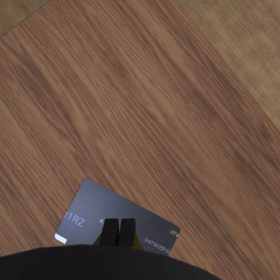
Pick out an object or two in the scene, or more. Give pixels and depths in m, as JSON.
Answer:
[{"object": "card", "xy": [113, 205], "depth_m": 0.219}]

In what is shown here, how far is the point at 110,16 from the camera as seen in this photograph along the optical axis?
0.749 feet

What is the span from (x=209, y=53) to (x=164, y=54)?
0.036m

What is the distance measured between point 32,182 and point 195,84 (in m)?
0.153

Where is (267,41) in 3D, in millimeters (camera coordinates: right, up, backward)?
(452, 348, -972)

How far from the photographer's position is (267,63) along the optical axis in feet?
3.175

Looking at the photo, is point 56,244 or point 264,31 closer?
point 56,244

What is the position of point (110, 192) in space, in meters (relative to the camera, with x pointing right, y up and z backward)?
(-0.023, -0.042, -0.219)

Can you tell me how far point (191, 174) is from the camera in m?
0.218

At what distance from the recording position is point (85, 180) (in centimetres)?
22.1

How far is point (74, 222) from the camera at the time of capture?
219 millimetres

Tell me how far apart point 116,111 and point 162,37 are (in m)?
0.071

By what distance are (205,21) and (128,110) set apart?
897 millimetres

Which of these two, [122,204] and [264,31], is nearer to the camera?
[122,204]

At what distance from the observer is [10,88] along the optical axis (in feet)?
0.751

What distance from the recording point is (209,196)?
0.216 m

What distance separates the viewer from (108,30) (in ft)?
0.747
